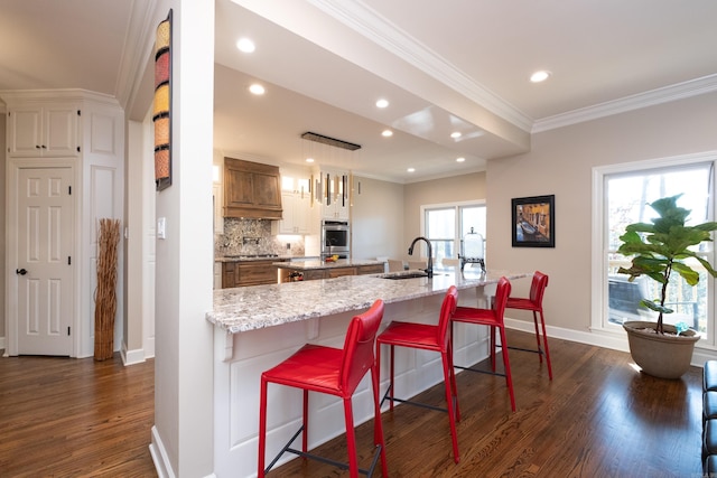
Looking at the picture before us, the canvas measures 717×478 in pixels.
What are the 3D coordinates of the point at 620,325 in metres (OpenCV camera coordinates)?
(2.97, 0.98, 3.80)

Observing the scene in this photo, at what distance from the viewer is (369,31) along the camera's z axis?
7.67ft

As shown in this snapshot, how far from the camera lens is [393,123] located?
341 cm

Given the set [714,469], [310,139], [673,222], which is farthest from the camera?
[310,139]

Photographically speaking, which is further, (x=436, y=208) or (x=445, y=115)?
(x=436, y=208)

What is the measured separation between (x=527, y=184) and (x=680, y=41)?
2022 millimetres

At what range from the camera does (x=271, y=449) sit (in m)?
1.76

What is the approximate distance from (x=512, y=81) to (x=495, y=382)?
2.77 m

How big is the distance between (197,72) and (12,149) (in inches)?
133

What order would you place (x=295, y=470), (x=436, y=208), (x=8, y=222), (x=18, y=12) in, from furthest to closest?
(x=436, y=208) > (x=8, y=222) > (x=18, y=12) > (x=295, y=470)

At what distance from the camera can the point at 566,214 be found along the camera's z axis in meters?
4.07

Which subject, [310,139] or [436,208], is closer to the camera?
[310,139]

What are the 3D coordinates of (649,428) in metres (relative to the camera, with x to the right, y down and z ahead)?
(1.88, 1.22, 2.16)

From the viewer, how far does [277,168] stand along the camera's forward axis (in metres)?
6.29

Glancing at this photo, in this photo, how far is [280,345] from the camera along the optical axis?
180 cm

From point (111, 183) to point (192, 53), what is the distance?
2.85 meters

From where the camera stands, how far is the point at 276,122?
425 cm

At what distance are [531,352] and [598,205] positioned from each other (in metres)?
1.91

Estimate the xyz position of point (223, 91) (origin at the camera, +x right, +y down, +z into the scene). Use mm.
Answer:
(-1350, -1479, 3346)

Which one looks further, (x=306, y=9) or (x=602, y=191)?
(x=602, y=191)

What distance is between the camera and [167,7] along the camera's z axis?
1.73m

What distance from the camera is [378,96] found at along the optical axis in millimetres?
2766

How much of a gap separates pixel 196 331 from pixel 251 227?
5000mm
